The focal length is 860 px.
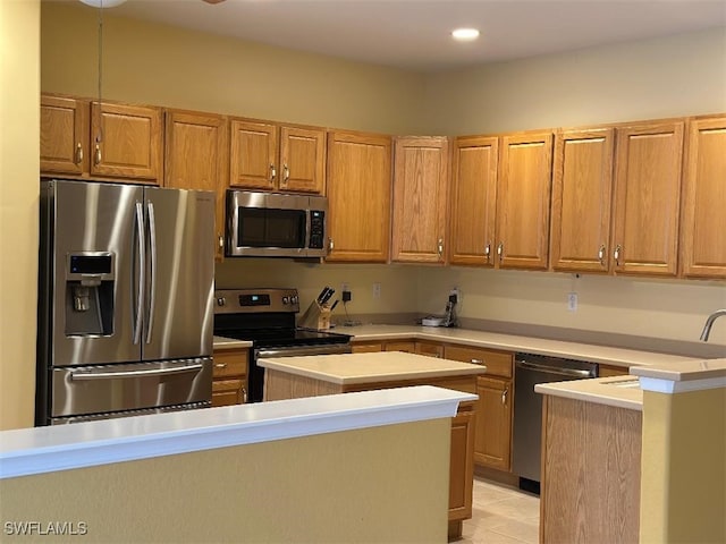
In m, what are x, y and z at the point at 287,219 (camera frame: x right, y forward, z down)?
(-0.47, 5.31, -0.33)

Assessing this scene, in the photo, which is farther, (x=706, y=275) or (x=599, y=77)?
(x=599, y=77)

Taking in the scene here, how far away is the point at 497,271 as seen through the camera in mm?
5953

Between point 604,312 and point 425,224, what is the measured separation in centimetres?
132

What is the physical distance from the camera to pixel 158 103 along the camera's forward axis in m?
5.16

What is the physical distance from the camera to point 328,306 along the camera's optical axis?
5832mm

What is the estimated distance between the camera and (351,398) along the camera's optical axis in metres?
2.31

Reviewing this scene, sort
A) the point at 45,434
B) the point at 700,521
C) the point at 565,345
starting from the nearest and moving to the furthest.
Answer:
the point at 45,434
the point at 700,521
the point at 565,345

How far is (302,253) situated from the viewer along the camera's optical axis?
5.40m

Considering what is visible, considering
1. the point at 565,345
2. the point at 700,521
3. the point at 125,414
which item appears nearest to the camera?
the point at 700,521

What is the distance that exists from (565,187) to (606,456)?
2196 millimetres

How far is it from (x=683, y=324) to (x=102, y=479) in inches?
153

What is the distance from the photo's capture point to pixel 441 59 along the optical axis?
5.87 meters

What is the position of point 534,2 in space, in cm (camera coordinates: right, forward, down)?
(88, 438, -138)

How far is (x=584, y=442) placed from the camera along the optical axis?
339 centimetres

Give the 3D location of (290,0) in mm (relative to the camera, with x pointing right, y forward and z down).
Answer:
(-375, 4457, -1414)

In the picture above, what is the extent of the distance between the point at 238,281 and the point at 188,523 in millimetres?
3635

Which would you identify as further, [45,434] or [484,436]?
[484,436]

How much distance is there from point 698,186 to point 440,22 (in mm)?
1671

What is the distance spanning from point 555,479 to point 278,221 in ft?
8.13

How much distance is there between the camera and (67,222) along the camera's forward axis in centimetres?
410

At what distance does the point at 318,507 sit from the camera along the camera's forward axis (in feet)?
7.04

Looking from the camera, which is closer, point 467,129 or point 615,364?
point 615,364
